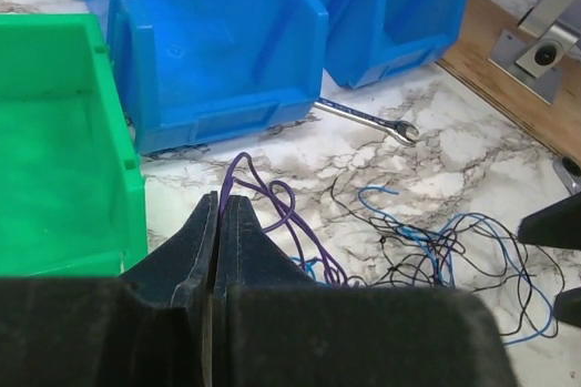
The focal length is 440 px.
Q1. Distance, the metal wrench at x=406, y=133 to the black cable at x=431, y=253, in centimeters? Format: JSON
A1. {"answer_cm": 12.8}

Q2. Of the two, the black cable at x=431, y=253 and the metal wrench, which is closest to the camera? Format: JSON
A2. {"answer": "black cable"}

